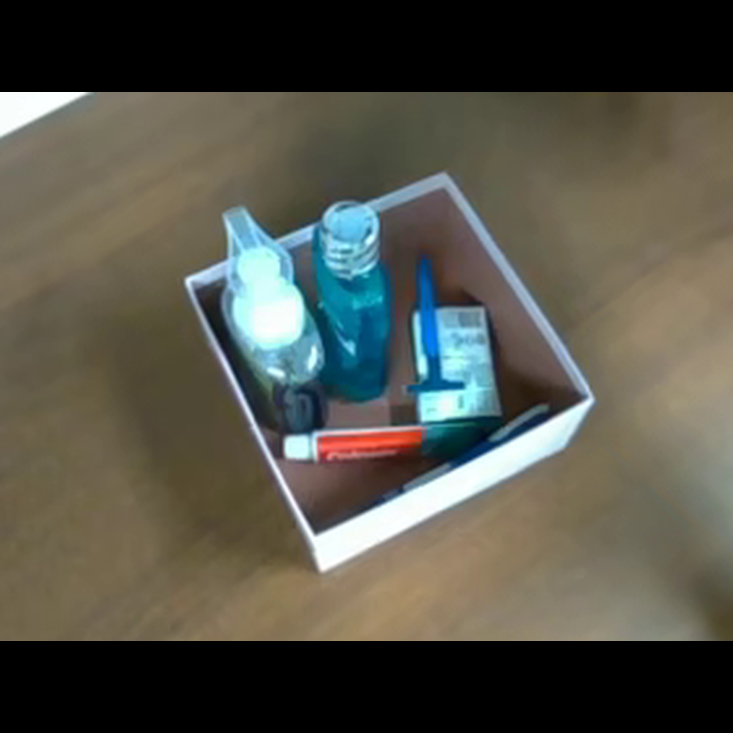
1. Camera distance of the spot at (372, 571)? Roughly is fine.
Roughly 56 centimeters.
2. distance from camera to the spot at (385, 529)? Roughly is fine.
I'd estimate 54 centimeters.
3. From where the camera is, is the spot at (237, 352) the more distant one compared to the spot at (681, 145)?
no
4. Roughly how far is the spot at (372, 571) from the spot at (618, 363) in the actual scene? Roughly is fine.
It's about 24 centimeters.
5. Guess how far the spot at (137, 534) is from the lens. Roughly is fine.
The camera is 57 centimeters from the spot at (137, 534).
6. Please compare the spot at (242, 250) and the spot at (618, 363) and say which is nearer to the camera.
the spot at (242, 250)
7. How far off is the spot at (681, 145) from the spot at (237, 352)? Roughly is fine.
Looks like 42 centimeters.
